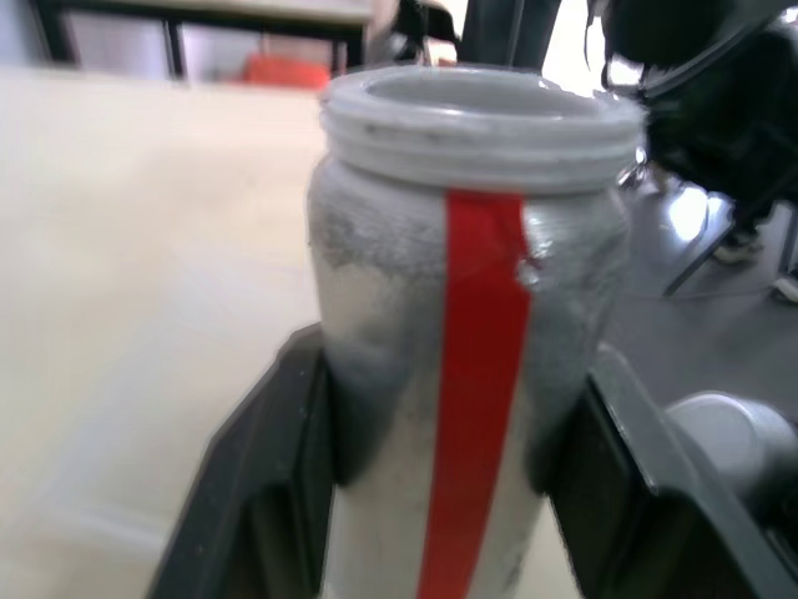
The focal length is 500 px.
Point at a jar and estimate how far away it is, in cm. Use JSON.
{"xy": [469, 227], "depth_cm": 5.7}
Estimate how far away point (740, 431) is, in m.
0.360
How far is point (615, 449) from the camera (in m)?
0.062
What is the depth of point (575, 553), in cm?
7.2
